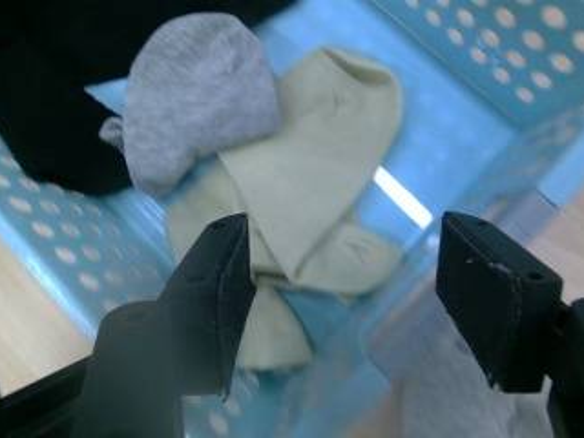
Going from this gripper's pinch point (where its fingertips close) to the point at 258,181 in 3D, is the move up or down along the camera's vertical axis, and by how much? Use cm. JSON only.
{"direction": "up", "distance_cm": 2.6}

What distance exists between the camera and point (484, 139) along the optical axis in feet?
0.687

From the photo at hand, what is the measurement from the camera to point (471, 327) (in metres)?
0.083

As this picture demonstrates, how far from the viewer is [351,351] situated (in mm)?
150

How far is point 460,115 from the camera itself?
212mm

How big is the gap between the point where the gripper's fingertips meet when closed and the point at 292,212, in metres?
0.092

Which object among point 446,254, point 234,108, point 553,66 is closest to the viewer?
point 446,254

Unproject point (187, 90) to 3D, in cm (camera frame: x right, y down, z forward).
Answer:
(-5.4, -6.6, 20.6)

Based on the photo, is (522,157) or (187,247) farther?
(187,247)

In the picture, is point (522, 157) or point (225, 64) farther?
point (225, 64)

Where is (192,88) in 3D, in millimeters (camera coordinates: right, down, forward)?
(-51, -67, 206)

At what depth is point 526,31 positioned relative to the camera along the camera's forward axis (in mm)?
159

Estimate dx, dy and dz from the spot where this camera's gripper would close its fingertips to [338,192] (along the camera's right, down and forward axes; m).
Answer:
(0.010, -0.020, 0.092)

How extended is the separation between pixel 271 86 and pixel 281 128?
24mm

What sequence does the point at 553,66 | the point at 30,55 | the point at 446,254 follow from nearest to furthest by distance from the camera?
1. the point at 446,254
2. the point at 553,66
3. the point at 30,55

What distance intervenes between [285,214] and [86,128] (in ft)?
0.404

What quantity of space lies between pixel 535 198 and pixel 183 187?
0.175 meters

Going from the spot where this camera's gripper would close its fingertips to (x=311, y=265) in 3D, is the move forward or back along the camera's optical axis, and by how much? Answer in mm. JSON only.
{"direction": "forward", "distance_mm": 84}

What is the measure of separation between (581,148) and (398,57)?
120mm

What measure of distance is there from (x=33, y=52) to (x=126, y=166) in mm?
90

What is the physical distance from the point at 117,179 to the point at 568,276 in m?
0.250

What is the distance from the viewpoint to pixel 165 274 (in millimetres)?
218

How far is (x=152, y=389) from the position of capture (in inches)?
2.04

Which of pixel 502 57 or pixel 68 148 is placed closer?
pixel 502 57

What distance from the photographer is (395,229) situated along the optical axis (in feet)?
0.695

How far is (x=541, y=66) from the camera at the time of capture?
0.167m

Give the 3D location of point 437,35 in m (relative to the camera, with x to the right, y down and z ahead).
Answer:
(0.076, -0.096, 0.204)
